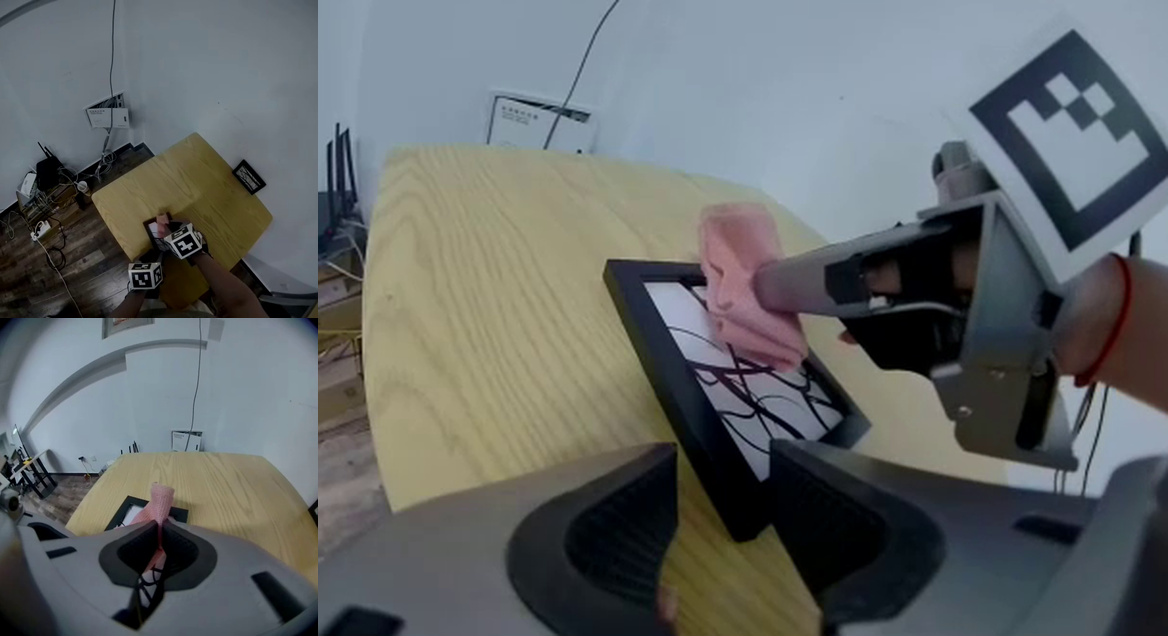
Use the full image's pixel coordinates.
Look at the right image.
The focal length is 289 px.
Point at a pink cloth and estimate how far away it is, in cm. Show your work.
Pixel: (746, 293)
Opposite edges: (724, 204), (767, 366)
Apparent size = sqrt((767 - 724)^2 + (366 - 204)^2) = 168 px
Actual size: about 10.1 cm
Distance = focal length * actual size / apparent size = 289 * 10.1 / 168 = 17.4 cm
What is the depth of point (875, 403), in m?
0.206
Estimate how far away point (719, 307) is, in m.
0.166
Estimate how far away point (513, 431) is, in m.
0.087
